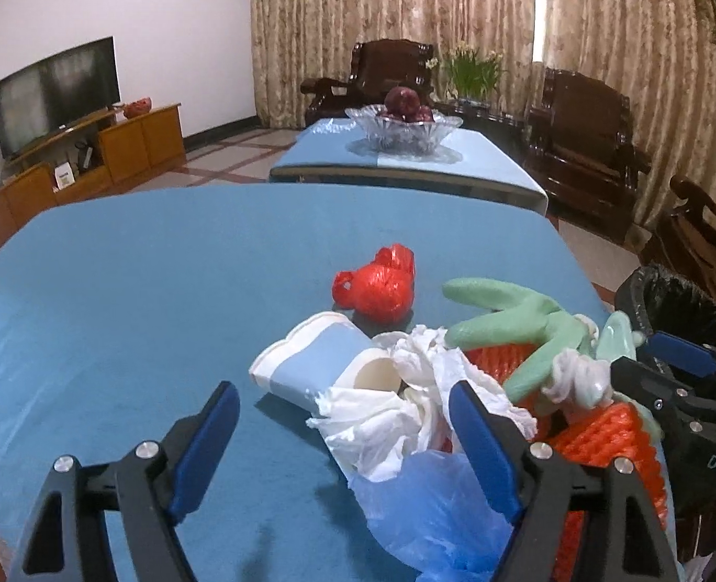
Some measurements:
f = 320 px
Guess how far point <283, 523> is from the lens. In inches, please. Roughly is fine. 6 inches.
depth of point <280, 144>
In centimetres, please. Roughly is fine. 273 centimetres.
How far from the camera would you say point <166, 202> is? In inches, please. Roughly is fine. 19 inches.
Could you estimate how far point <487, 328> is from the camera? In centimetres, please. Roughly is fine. 18 centimetres.
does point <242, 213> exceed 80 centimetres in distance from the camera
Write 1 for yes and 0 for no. 0
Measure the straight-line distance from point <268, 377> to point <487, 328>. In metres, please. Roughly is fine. 0.13 metres.
